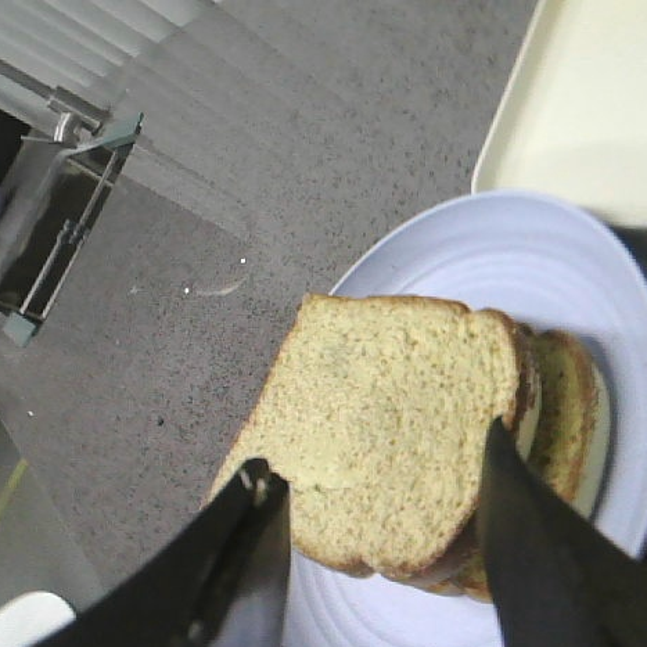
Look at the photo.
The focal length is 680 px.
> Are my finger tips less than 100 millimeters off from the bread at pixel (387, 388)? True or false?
False.
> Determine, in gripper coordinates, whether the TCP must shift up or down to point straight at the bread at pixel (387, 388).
Down.
